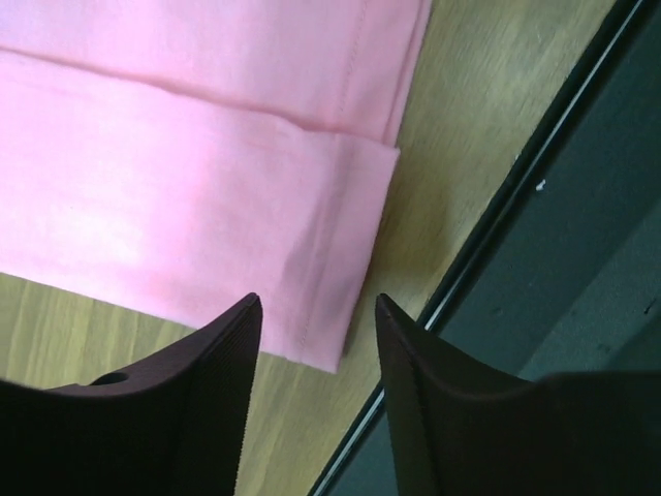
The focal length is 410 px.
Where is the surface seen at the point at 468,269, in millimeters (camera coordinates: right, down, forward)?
(54, 7, 163)

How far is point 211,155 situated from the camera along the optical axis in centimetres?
16.0

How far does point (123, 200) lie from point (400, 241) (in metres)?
0.118

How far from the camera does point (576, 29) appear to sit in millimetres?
128

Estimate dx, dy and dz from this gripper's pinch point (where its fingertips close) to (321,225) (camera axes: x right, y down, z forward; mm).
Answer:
(2, -30, 14)

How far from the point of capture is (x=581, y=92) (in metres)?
0.136

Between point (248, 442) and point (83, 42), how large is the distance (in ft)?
0.638

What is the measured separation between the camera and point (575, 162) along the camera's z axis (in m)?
0.142

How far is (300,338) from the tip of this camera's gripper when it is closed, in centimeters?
3.7

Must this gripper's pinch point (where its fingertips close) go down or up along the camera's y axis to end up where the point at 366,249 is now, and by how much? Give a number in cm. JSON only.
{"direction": "up", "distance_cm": 2.0}

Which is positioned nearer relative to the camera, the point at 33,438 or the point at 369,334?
the point at 33,438

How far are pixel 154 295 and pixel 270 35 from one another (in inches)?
4.79

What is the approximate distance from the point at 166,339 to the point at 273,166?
10.1cm

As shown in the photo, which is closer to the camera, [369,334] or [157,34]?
[157,34]

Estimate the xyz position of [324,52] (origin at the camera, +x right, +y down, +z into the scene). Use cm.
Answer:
(-0.3, -7.0, 14.1)

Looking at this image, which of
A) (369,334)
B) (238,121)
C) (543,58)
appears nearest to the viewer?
(543,58)

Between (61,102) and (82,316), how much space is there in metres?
0.100

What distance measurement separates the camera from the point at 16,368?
21.5 cm

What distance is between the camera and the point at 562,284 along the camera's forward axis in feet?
0.512

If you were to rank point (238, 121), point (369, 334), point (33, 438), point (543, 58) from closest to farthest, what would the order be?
point (33, 438), point (543, 58), point (238, 121), point (369, 334)

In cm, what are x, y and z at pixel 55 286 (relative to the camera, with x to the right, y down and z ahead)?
(-13.4, 1.6, 19.2)

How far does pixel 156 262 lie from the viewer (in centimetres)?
18.0

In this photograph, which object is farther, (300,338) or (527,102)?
(300,338)

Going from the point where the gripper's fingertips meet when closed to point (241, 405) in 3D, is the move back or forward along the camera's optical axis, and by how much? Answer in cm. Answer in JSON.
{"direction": "back", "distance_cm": 3.3}

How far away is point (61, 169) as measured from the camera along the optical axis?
172mm

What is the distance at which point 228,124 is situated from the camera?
154 millimetres

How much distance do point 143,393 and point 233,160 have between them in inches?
4.48
